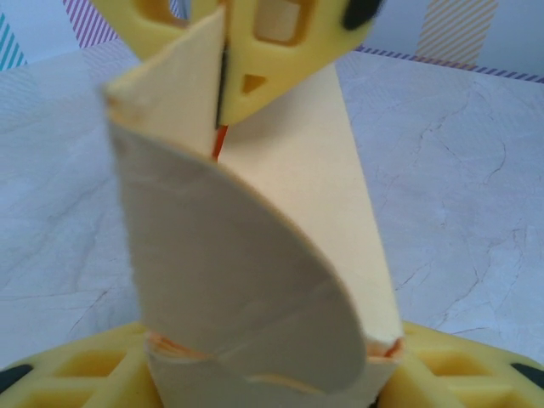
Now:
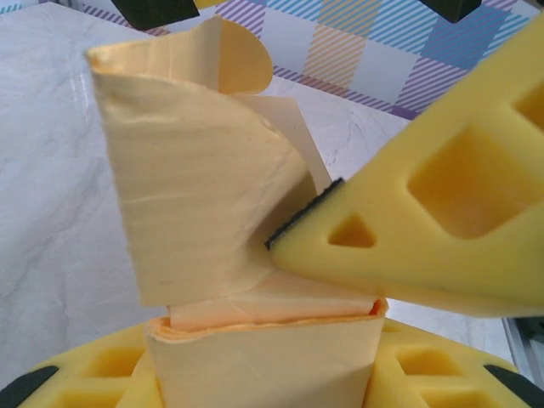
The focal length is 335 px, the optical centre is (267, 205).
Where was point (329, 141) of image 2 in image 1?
[435, 109]
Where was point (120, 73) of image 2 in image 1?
moved
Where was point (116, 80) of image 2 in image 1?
moved
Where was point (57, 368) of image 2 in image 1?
on the gripper
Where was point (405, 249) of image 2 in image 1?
out of view
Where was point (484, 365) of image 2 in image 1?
on the gripper
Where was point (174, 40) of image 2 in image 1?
moved
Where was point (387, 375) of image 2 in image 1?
on the gripper
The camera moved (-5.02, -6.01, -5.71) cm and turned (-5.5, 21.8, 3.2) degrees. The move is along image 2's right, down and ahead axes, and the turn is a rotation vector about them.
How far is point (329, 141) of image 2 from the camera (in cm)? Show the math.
In image 1: (435, 109)
Lens distortion: small
With the camera's turn undone = (435, 109) rotated by (5.5, -21.8, -3.2) degrees = (292, 79)
Disparity in y = 79 - 141 = -62 px
Pixels from centre = 79 - 205 = -126 px
Depth = (focal length * move down - pixels from centre * move ahead) / disparity = (335 * (-6.01) - (-126) * (-5.71)) / (-62) = (-2013.35 - 719.46) / (-62) = -2732.81 / (-62) = 44.1 cm
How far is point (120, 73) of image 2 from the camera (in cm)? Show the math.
In image 1: it moved, so can't triangulate
Depth ~ 4.2 cm
